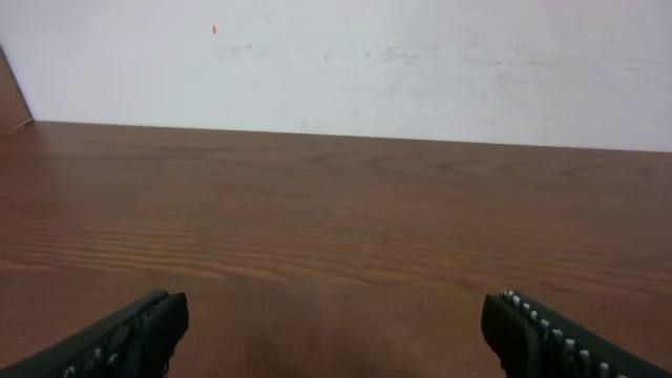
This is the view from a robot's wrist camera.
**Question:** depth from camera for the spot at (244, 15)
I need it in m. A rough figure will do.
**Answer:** Approximately 0.52 m.

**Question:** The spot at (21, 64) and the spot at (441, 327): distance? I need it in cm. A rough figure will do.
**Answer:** Approximately 75 cm.

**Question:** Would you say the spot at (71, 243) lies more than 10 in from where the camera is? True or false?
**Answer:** True.

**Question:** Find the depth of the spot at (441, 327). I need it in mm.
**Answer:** Approximately 284 mm.

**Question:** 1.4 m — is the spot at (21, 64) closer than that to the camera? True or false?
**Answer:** True.

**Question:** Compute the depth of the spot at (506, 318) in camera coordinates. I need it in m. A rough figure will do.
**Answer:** Approximately 0.09 m.

